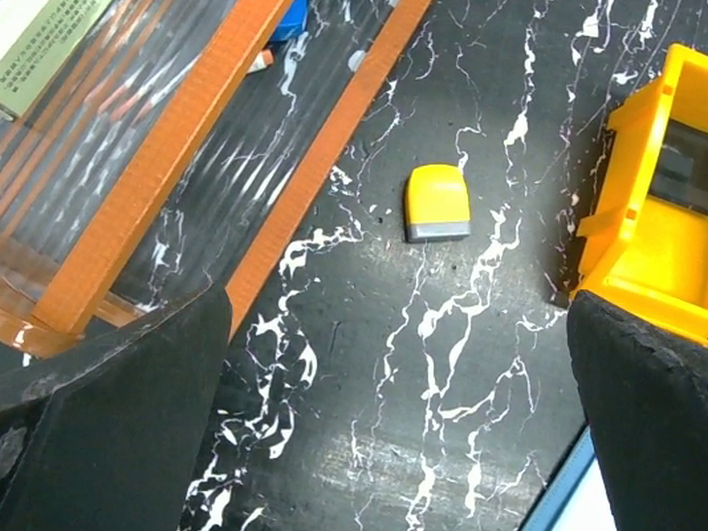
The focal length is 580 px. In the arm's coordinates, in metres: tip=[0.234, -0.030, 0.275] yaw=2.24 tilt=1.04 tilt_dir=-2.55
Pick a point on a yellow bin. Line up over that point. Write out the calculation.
Yellow bin: pixel (696, 271)
Going straight down, the gripper lands at: (348, 315)
Gap right in the picture ≈ 0.267 m
Gap up in the picture ≈ 0.035 m
Picture right, in the arm's axes = (cos(yaw), sin(yaw)) = (cos(2.24), sin(2.24)) = (-0.620, 0.784)
Picture up, in the arm's axes = (-sin(yaw), cos(yaw)) = (-0.784, -0.620)
Move = gap right * picture right + gap up * picture up = 0.267 * (-0.620, 0.784) + 0.035 * (-0.784, -0.620) = (-0.193, 0.188) m
New position = tip + move = (0.234, -0.030) + (-0.193, 0.188) = (0.041, 0.158) m
Length of the move = sqrt((-0.193)^2 + 0.188^2) = 0.269 m
Lined up to begin with (within 0.02 m)? 0.269 >= 0.02, so no
